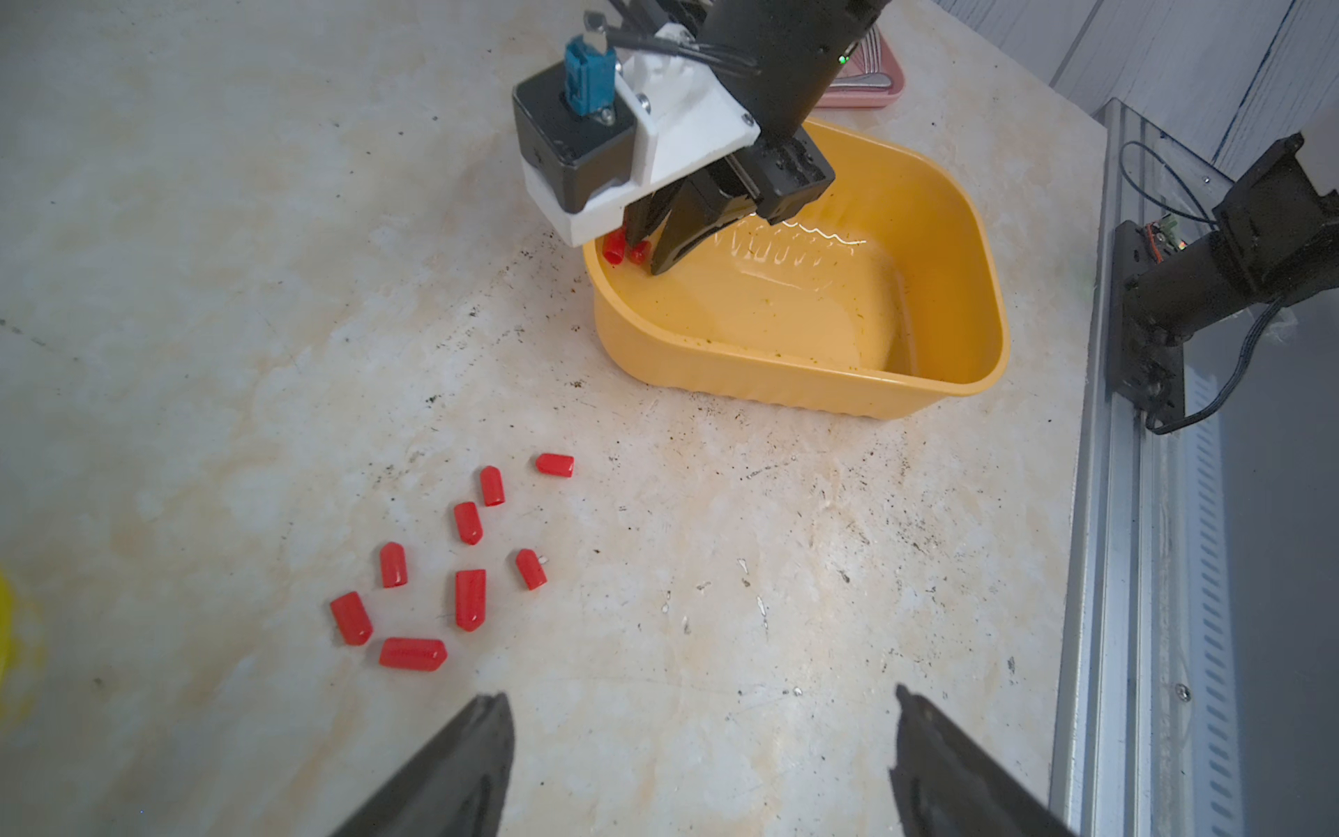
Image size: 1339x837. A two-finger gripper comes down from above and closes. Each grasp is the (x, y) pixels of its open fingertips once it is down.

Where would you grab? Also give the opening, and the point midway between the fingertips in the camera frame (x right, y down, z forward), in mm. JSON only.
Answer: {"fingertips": [[411, 734], [438, 582]], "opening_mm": 55, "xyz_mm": [-109, 84, 196]}

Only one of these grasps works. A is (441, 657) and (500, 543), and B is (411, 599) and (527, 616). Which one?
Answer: B

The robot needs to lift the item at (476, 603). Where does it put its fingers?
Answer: [[422, 571], [522, 624]]

